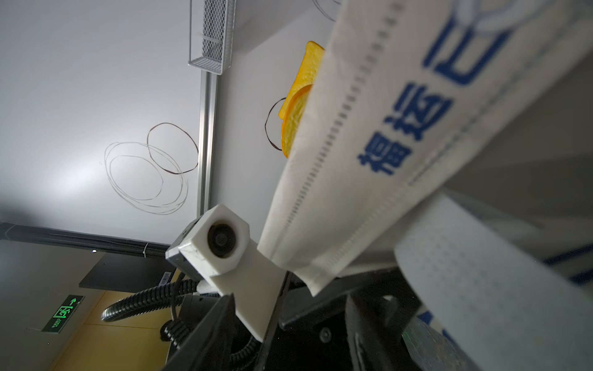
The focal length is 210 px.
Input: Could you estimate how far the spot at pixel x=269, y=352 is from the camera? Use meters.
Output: 0.112 m
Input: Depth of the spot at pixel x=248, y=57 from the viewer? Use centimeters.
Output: 39.8 cm
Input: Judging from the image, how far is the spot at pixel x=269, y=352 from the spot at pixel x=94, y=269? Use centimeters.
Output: 78.6 cm
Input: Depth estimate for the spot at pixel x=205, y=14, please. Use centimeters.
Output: 33.5 cm
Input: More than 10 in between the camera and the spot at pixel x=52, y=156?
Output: Yes
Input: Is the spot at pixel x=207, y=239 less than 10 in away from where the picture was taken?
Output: Yes
